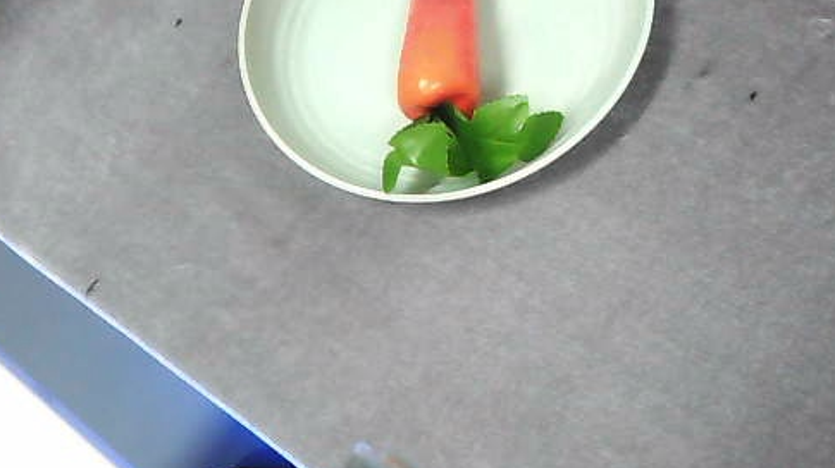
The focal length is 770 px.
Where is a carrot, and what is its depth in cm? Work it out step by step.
Pixel: (438, 71)
Endpoints: (408, 16), (474, 16)
Apparent size = 474 - 408 = 66 px
Physical size ~ 3.1 cm
Depth = focal length * physical size / apparent size = 770 * 3.1 / 66 = 36.2 cm
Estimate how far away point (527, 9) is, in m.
0.394
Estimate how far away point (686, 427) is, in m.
0.321
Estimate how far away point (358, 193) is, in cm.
36.2
